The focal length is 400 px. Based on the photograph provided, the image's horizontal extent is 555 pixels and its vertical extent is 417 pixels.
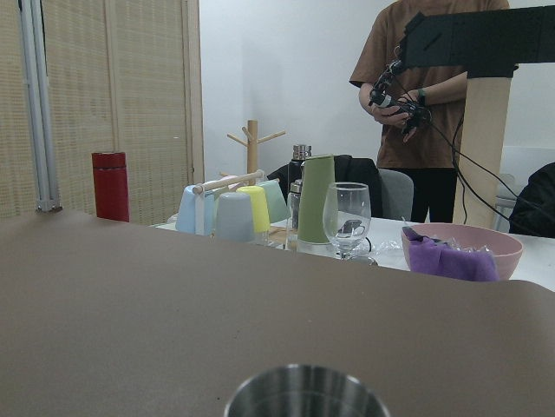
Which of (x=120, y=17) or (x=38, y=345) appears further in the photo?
(x=120, y=17)

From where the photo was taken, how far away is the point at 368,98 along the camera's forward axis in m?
1.557

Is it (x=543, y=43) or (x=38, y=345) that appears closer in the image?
(x=38, y=345)

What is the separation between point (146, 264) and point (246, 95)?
7.521 feet

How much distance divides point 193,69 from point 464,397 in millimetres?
1980

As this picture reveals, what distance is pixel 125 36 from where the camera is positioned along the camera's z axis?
159.7cm

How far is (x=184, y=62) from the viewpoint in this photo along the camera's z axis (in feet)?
6.148

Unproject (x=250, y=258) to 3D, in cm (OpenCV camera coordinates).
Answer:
(-4.0, 6.8, 57.3)

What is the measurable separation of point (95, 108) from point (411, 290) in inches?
55.25

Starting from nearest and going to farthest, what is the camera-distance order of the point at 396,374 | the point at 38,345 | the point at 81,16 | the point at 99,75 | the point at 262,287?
the point at 396,374, the point at 38,345, the point at 262,287, the point at 81,16, the point at 99,75

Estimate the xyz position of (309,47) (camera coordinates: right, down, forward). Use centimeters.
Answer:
(19.0, -99.4, 245.8)

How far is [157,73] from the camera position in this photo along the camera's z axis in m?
1.763

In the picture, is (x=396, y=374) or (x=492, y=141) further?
(x=492, y=141)

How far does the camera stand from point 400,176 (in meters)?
1.327

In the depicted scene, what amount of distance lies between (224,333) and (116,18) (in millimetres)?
1557

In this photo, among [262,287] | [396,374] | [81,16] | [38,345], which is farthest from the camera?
[81,16]

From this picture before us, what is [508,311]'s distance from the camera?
1.374 ft

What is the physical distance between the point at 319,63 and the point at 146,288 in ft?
7.401

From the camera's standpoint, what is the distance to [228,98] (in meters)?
2.729

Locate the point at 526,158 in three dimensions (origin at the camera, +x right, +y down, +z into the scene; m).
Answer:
(1.279, -0.268, 2.068)

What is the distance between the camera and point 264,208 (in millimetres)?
793

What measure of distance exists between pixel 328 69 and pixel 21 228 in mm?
2094

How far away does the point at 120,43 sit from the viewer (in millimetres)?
1582
